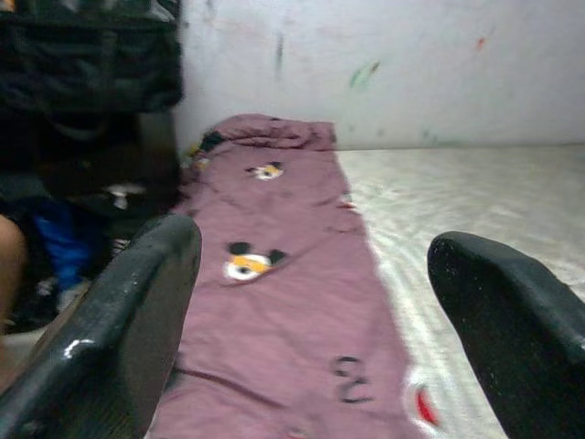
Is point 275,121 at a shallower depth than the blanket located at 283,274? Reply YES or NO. NO
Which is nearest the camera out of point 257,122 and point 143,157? point 143,157
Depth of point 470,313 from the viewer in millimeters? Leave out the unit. 83
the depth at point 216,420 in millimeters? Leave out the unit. 456
